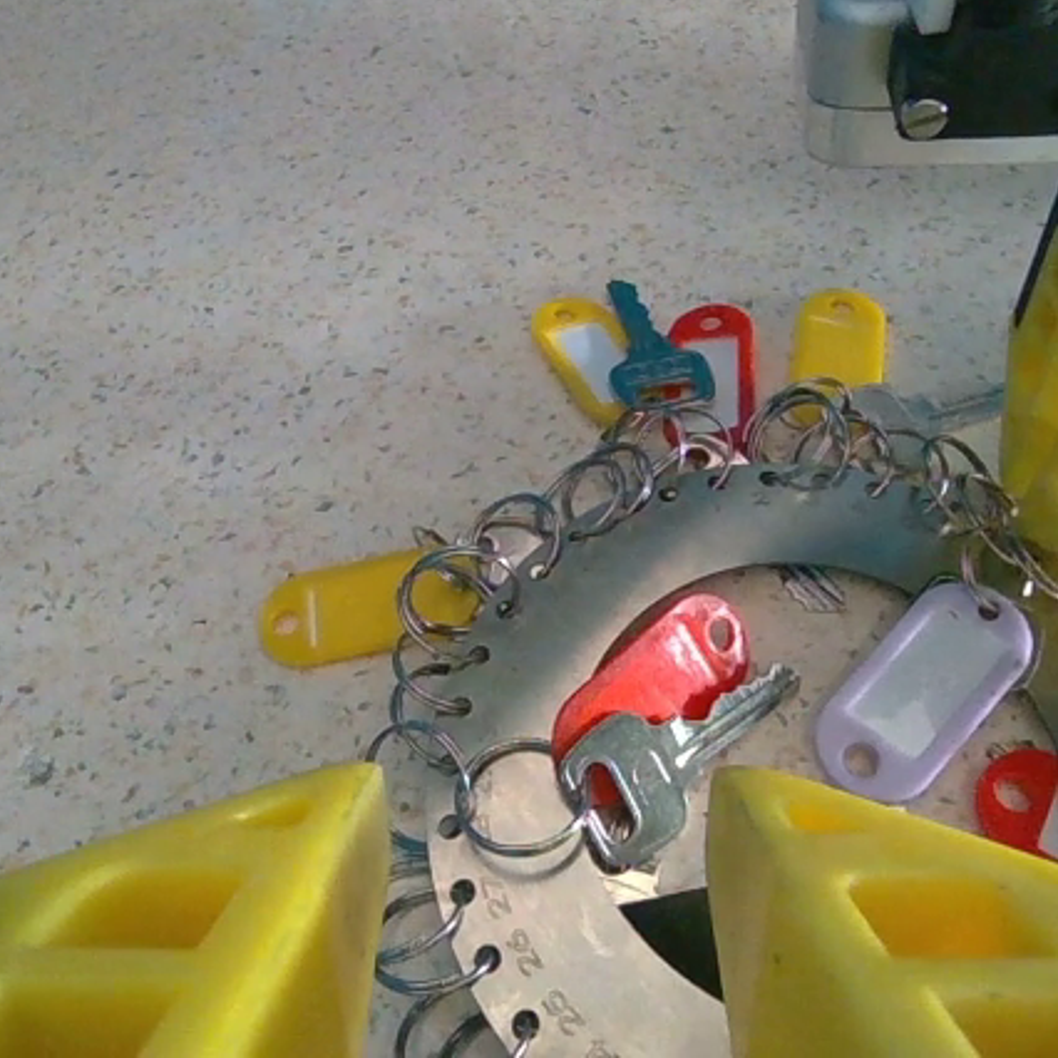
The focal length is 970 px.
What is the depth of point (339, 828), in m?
0.076
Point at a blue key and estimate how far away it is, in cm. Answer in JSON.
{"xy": [661, 373], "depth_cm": 23.7}
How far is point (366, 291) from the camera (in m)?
0.280
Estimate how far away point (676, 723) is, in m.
0.182
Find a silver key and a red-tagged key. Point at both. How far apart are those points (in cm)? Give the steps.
Silver key: at (649, 758), depth ~ 17.7 cm
Red-tagged key: at (689, 659), depth ~ 18.7 cm
Difference across the image ~ 1.9 cm
Depth difference = 18.7 - 17.7 = 1.0 cm
Total distance = sqrt(difference across the image**2 + depth difference**2) = sqrt(1.9**2 + 1.0**2) = 2.1 cm
